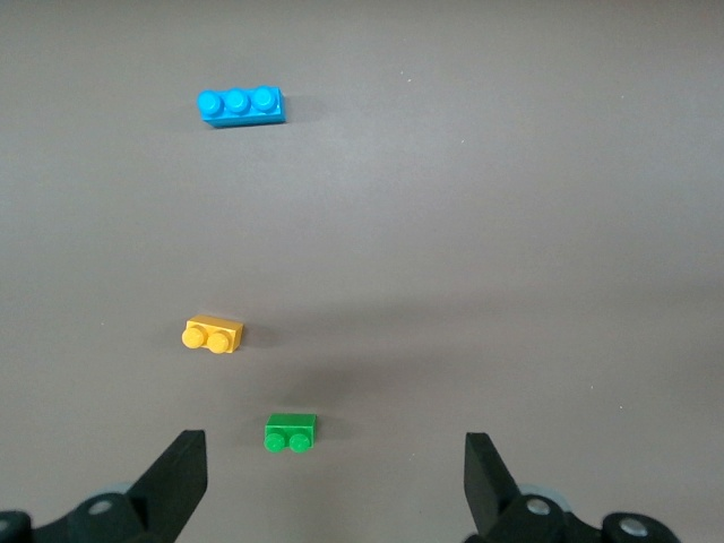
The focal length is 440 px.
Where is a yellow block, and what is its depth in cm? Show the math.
Position in the image: (213, 334)
Edges: (186, 328), (240, 340)
Size in the image = √((240 − 186)² + (340 − 328)²) = 55 px
Physical size ≈ 6.7 cm
Distance from the camera = focal length × physical size ÷ size in the image = 440 × 6.7 ÷ 55 = 53.6 cm
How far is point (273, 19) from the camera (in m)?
0.541
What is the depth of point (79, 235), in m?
0.571
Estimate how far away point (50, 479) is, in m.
0.615
